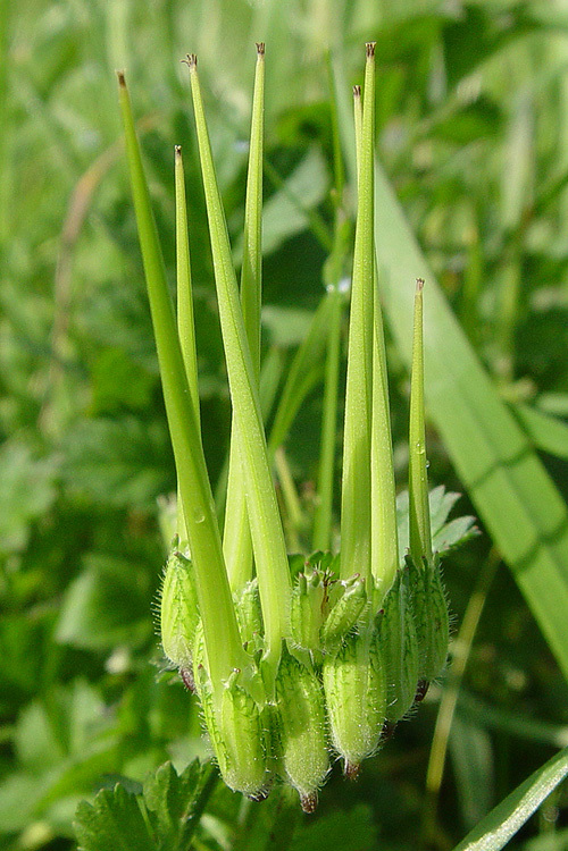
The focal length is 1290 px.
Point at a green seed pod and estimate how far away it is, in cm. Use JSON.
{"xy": [234, 730], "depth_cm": 7.0}
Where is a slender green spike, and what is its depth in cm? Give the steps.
Location: (247, 414)
Edge pixels: (192, 56), (269, 682)
Size in the image = √((269 - 192)² + (682 - 56)²) = 631 px
Actual size ≈ 3.4 cm
Depth = focal length × actual size / size in the image = 1290 × 3.4 / 631 = 7.0 cm
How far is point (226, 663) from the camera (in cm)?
7.0
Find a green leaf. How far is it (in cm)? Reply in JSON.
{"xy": [437, 522], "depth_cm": 9.0}
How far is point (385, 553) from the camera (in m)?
0.074
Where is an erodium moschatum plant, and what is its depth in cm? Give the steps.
Location: (244, 578)
Edge pixels: (261, 44), (312, 805)
Size in the image = √((312 - 261)² + (805 - 44)²) = 763 px
Actual size ≈ 4.2 cm
Depth = focal length × actual size / size in the image = 1290 × 4.2 / 763 = 7.1 cm
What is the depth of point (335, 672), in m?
0.072
